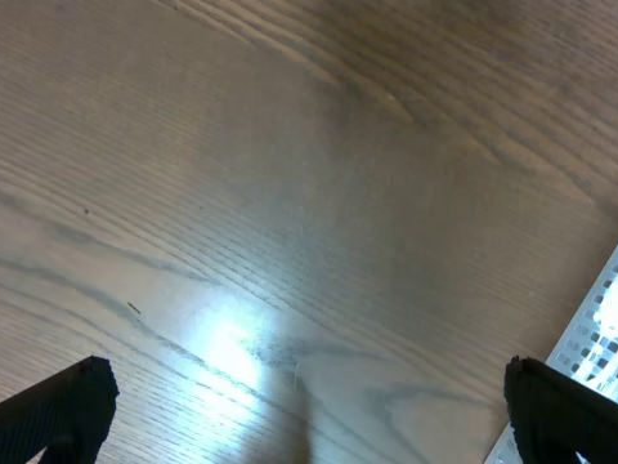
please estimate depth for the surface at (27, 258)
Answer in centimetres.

Approximately 33.9 centimetres

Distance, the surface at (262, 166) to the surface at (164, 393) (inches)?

Approximately 8.2 inches

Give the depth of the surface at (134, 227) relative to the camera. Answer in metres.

Approximately 0.336 metres

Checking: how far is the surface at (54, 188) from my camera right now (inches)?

Approximately 13.1 inches

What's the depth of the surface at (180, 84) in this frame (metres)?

Approximately 0.323 metres

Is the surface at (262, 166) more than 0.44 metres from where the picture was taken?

No

